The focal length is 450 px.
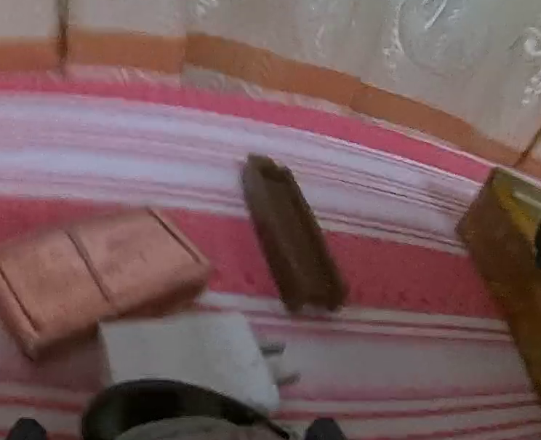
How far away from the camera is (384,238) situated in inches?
10.01

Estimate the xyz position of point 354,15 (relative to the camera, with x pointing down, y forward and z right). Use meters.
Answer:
(-0.169, 0.337, 0.075)

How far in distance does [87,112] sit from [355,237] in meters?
0.180

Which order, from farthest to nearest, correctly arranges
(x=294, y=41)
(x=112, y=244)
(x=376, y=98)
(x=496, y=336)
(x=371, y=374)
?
(x=376, y=98) → (x=294, y=41) → (x=496, y=336) → (x=371, y=374) → (x=112, y=244)

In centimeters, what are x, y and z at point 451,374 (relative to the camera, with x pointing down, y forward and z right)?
(6.6, 18.8, 8.8)

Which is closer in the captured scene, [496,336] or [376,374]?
[376,374]

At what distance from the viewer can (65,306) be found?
0.405ft

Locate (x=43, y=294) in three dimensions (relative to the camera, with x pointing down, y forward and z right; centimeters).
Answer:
(2.2, 12.3, -6.9)

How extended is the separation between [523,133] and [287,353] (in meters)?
0.472

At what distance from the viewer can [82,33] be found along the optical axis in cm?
28.2

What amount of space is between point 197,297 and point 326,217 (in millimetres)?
108

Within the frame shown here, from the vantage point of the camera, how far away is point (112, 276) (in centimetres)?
14.0

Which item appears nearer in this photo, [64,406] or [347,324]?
[64,406]

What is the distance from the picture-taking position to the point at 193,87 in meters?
0.341

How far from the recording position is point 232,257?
196 mm

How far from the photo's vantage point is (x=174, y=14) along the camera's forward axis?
0.295 metres

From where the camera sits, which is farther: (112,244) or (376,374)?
(376,374)

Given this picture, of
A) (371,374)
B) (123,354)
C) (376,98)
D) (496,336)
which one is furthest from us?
(376,98)

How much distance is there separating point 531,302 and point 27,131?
303 millimetres

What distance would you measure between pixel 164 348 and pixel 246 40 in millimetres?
291

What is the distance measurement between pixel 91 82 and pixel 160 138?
91 mm

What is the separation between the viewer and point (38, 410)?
0.111 m

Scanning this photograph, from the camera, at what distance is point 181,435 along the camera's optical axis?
8.0 centimetres
